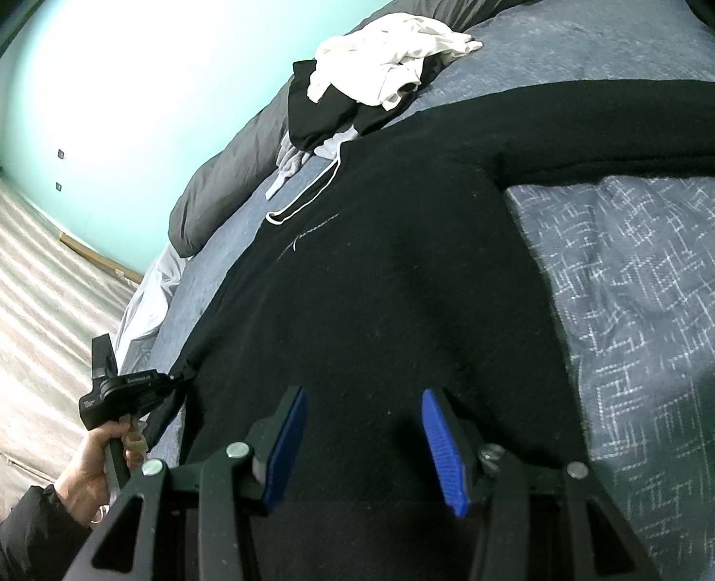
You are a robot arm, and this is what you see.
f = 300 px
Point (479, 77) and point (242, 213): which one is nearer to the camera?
Point (479, 77).
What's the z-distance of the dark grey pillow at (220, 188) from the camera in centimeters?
92.2 cm.
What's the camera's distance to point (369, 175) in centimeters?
28.6 cm.
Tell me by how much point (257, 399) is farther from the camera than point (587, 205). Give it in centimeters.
9.9 cm.
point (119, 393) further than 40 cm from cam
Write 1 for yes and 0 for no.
0
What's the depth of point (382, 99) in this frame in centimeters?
43.5 cm.
